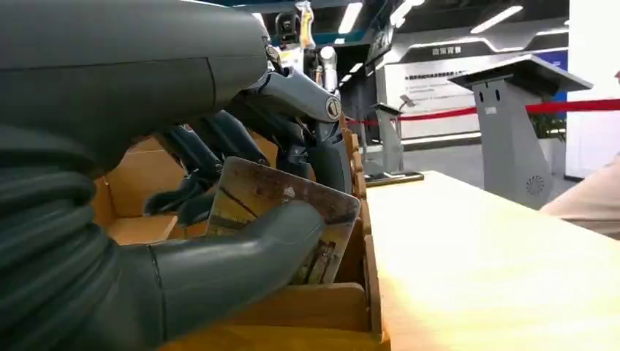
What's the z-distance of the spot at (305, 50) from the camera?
around 7.0 ft
